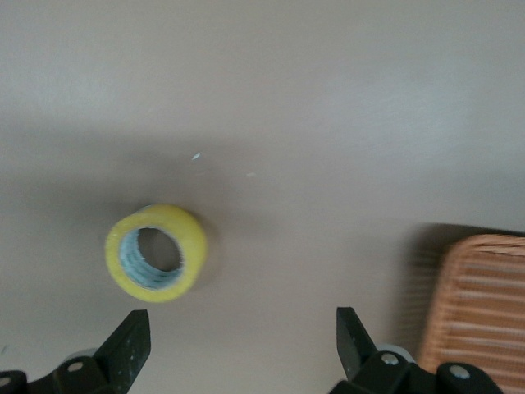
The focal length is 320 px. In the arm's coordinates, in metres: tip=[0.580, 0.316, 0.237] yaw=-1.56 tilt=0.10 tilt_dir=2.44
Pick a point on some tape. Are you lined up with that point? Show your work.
Tape: pixel (156, 253)
Going straight down, the gripper lands at: (266, 210)
Error right in the image: about -0.139 m
Error up in the image: about -0.054 m
Image right, in the arm's axes = (cos(yaw), sin(yaw)) = (cos(-1.56), sin(-1.56)) = (0.011, -1.000)
Image up, in the arm's axes = (-sin(yaw), cos(yaw)) = (1.000, 0.011)
Move = error right * image right + error up * image up = -0.139 * (0.011, -1.000) + (-0.054) * (1.000, 0.011) = (-0.056, 0.138) m
Goal = tip + move = (0.580, 0.316) + (-0.056, 0.138) = (0.524, 0.454) m
Length of the move = sqrt((-0.056)^2 + 0.138^2) = 0.149 m
Lined up (within 0.02 m)? 0.149 >= 0.02, so no
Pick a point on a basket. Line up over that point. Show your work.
Basket: pixel (480, 300)
Going straight down, the gripper lands at: (266, 210)
Error right in the image: about 0.268 m
Error up in the image: about -0.113 m
Image right, in the arm's axes = (cos(yaw), sin(yaw)) = (cos(-1.56), sin(-1.56)) = (0.011, -1.000)
Image up, in the arm's axes = (-sin(yaw), cos(yaw)) = (1.000, 0.011)
Move = error right * image right + error up * image up = 0.268 * (0.011, -1.000) + (-0.113) * (1.000, 0.011) = (-0.110, -0.269) m
Goal = tip + move = (0.580, 0.316) + (-0.110, -0.269) = (0.470, 0.047) m
Length of the move = sqrt((-0.110)^2 + (-0.269)^2) = 0.291 m
Lined up before moving (within 0.02 m)? 0.291 >= 0.02, so no
